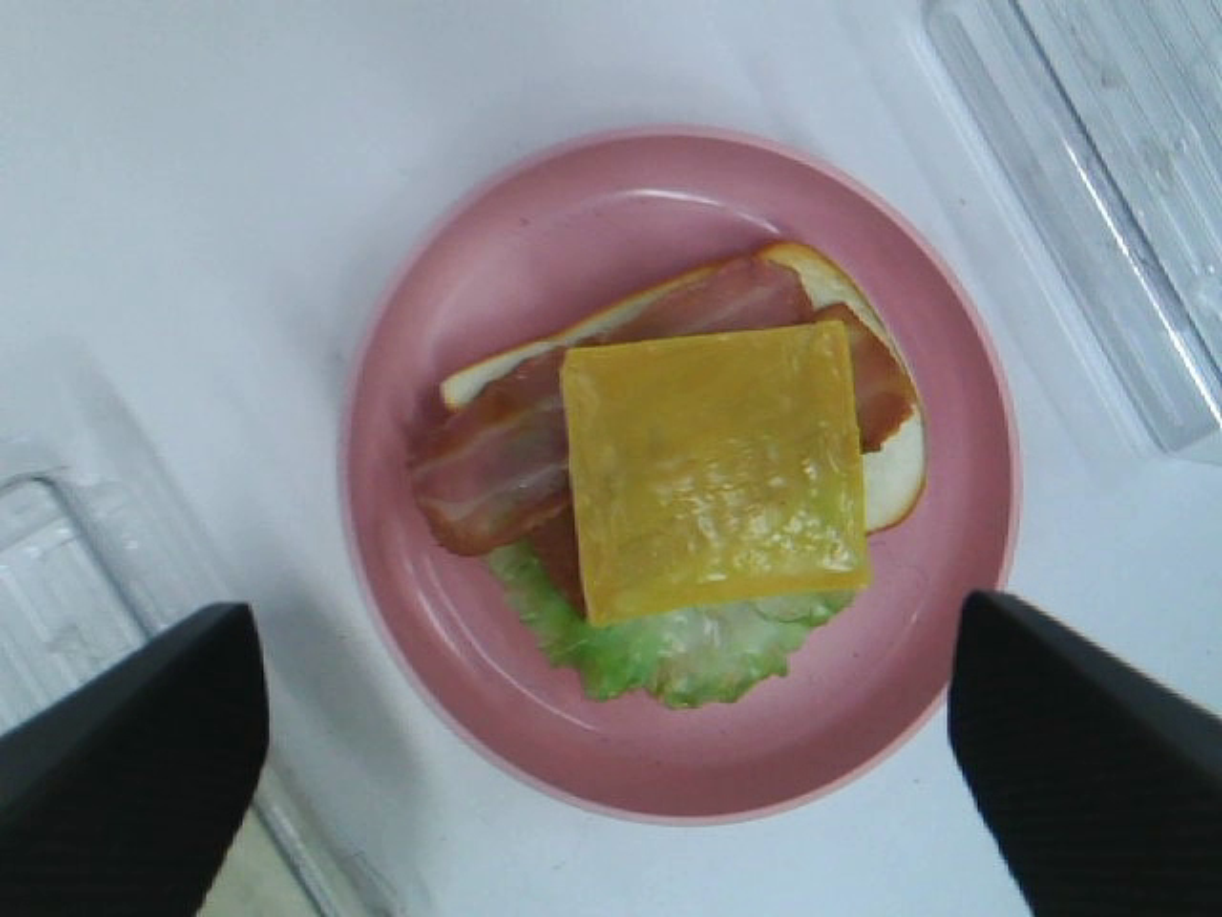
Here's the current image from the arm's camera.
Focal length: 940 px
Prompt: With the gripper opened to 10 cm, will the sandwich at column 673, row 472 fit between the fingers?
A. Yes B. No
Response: B.

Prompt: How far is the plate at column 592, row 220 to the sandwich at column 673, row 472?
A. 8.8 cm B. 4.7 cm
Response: A.

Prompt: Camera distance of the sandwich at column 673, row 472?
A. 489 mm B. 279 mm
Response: B.

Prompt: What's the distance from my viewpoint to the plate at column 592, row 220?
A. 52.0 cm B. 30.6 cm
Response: B.

